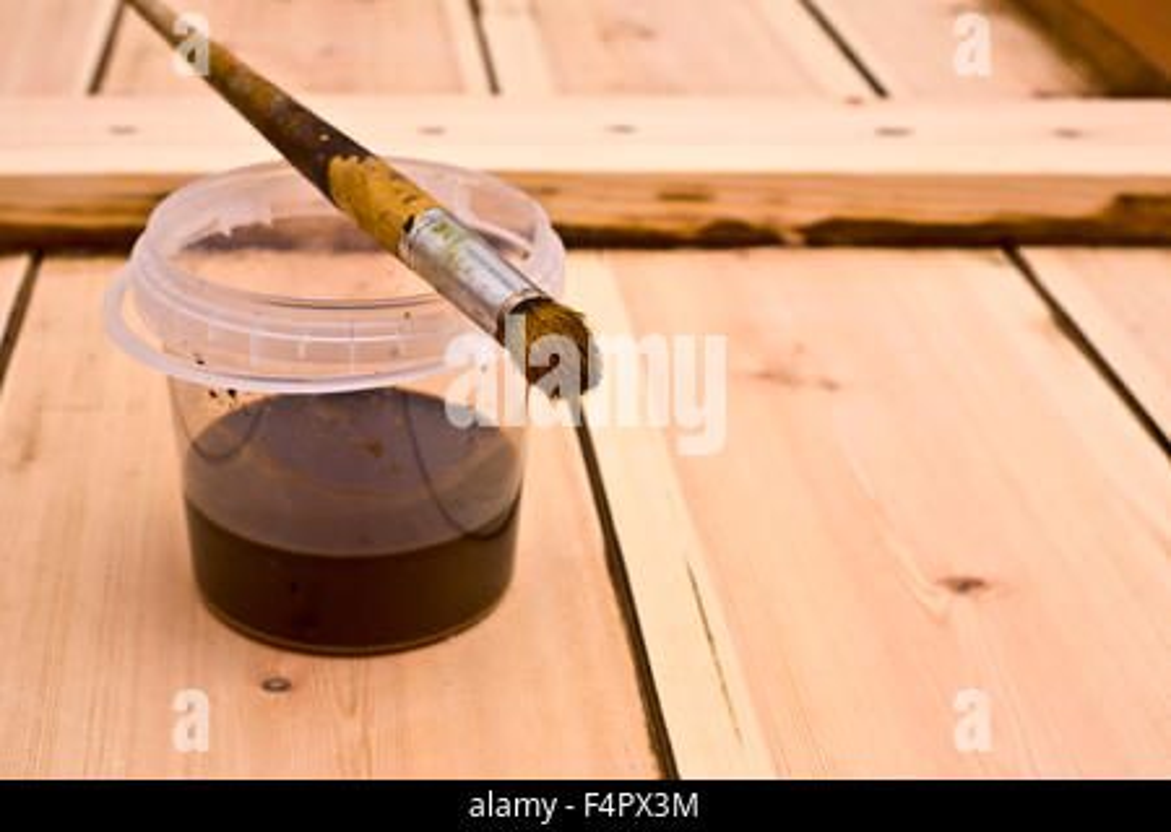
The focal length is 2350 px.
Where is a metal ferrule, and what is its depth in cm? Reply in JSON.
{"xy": [464, 269], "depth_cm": 47.9}
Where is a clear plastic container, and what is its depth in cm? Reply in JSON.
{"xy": [329, 409], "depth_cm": 56.8}
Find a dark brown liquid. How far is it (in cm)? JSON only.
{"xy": [352, 518], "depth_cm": 54.5}
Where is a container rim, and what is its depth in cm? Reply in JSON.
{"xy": [303, 326], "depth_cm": 51.3}
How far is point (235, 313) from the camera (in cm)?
51.7
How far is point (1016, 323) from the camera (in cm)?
73.0
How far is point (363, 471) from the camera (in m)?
0.551
